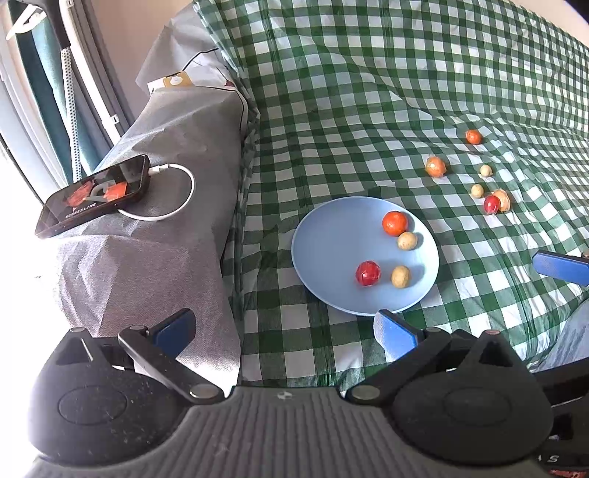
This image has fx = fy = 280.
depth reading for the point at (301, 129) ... 59.5 centimetres
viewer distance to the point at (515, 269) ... 30.8 centimetres
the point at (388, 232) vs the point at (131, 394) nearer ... The point at (131, 394)
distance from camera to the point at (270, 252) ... 37.5 centimetres
